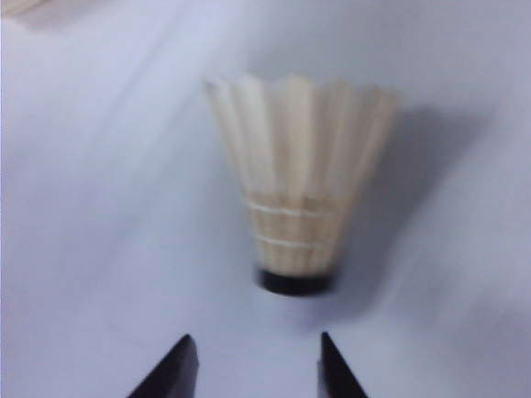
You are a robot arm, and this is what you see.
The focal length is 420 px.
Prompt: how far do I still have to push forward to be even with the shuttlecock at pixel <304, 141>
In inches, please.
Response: 2.0

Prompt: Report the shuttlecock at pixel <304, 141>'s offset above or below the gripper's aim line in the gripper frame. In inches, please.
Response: up by 1.0

